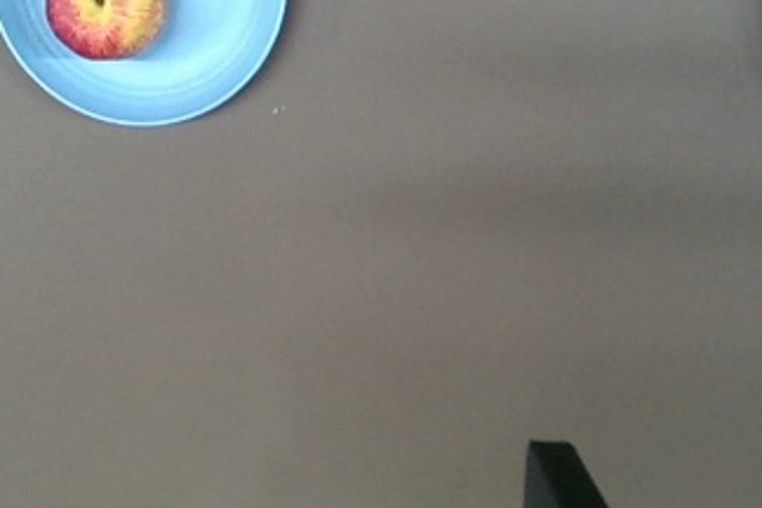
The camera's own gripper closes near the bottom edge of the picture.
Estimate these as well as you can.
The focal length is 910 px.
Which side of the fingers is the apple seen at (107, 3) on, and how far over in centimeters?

12.0 centimeters left

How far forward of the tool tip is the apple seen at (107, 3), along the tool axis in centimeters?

approx. 41.2 centimeters

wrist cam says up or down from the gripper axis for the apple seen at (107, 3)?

up

